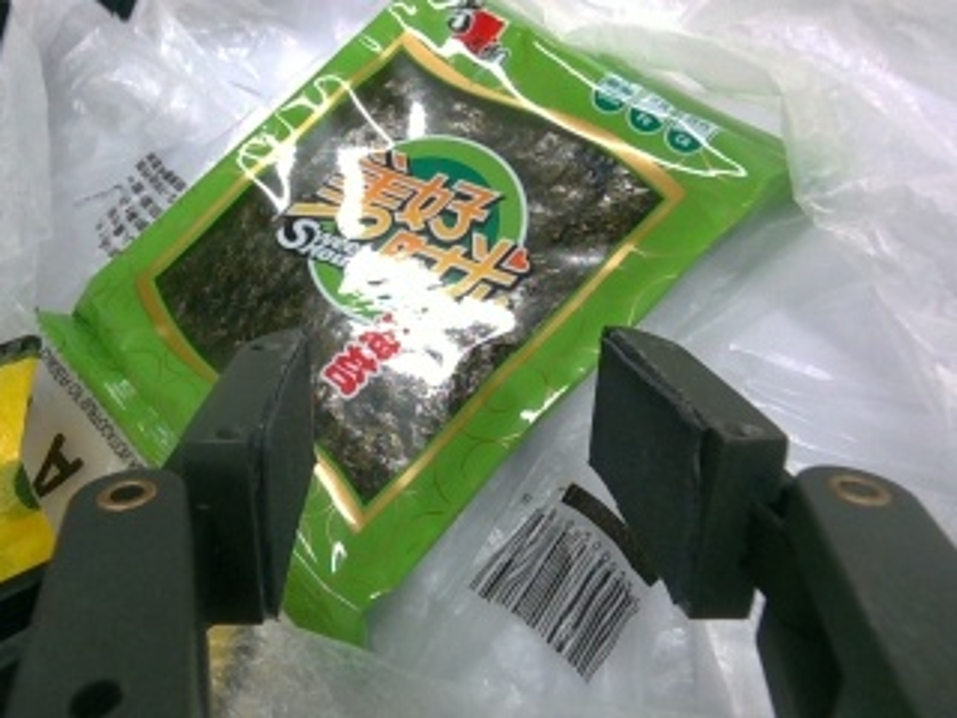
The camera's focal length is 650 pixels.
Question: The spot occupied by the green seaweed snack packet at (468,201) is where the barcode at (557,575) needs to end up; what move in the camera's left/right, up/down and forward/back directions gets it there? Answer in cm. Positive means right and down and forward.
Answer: (-1.6, -7.7, 2.3)

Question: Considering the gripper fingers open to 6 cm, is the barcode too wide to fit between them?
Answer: No

